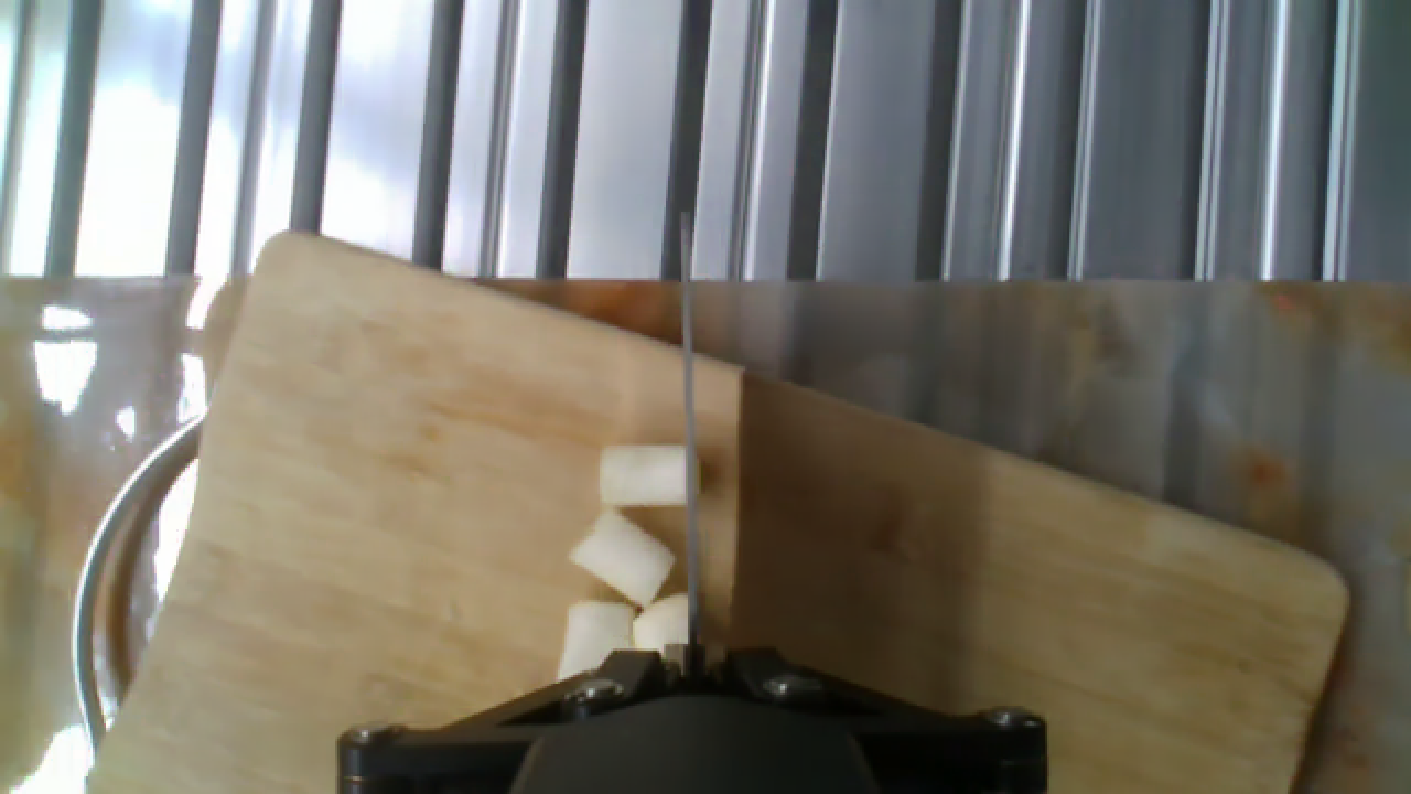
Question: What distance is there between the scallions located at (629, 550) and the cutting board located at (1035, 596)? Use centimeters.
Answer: 11.8 centimeters

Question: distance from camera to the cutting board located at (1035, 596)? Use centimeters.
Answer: 28.9 centimeters

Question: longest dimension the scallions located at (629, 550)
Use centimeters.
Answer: 2.6 centimeters

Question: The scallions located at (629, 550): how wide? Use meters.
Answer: 0.018 meters

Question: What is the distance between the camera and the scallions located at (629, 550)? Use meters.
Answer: 0.281 meters

